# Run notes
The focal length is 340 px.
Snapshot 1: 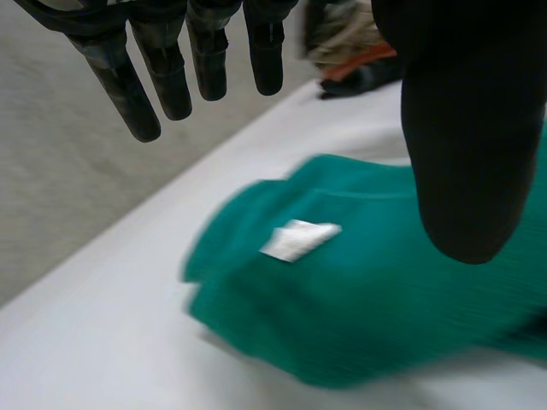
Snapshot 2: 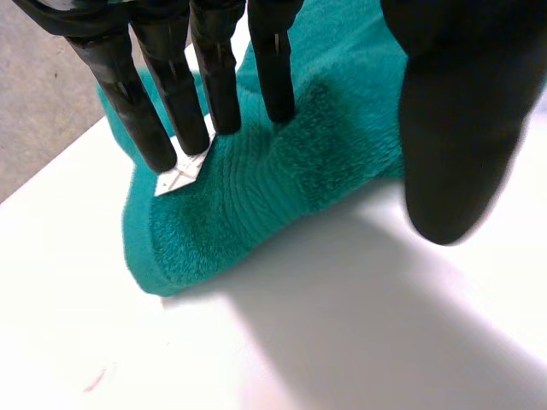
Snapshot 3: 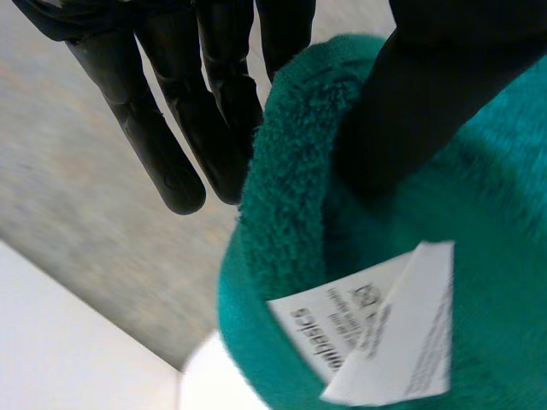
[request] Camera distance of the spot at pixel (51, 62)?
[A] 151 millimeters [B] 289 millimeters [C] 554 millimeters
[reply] C
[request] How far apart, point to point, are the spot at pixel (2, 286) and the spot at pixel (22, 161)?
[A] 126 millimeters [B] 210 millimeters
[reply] B
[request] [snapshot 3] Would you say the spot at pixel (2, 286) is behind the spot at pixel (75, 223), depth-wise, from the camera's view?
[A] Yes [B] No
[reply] B
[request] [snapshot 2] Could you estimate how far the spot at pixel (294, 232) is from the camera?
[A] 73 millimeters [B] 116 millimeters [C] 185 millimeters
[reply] C
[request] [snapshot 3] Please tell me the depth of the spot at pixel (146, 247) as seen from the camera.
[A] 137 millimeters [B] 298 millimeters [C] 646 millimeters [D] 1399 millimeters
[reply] C
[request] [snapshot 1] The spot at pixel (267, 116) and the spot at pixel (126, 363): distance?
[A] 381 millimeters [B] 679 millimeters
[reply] B
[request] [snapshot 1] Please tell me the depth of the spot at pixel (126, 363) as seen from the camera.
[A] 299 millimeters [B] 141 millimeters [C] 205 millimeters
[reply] A
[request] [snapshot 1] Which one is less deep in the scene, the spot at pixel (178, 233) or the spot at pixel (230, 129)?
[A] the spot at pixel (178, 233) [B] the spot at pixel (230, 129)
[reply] A
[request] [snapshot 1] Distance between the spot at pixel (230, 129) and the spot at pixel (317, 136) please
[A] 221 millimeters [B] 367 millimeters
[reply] B
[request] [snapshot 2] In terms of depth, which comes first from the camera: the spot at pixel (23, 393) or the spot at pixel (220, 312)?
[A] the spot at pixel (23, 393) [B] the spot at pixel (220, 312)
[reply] B
